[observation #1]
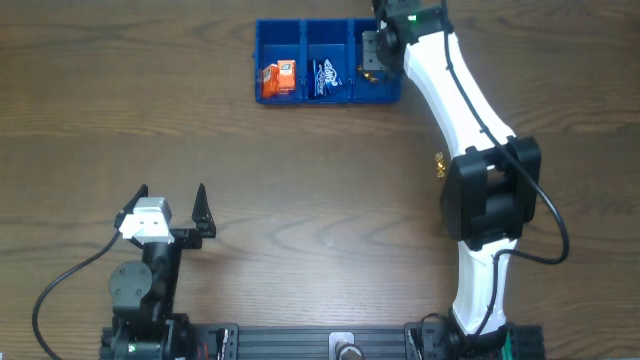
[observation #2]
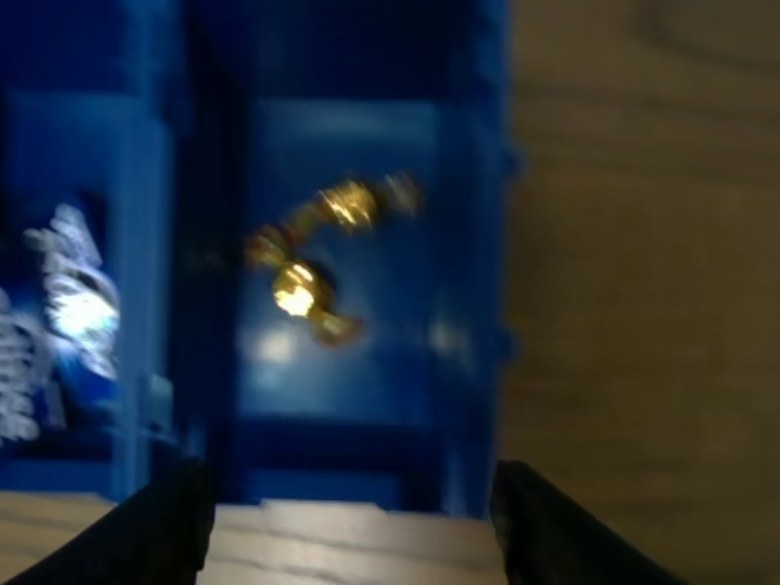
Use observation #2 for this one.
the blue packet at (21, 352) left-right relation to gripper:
Left.
